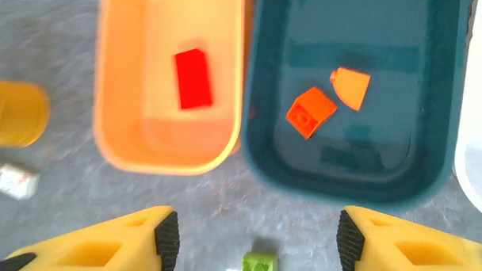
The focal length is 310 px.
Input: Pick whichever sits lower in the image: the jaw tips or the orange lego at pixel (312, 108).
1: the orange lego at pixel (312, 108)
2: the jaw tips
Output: 2
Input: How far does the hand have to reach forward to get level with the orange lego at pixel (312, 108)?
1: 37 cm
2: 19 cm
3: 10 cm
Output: 2
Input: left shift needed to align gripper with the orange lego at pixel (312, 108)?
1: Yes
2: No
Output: 2
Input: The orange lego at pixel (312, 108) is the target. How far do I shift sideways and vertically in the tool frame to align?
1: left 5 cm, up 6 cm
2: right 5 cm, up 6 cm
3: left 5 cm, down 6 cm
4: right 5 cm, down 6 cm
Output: 4
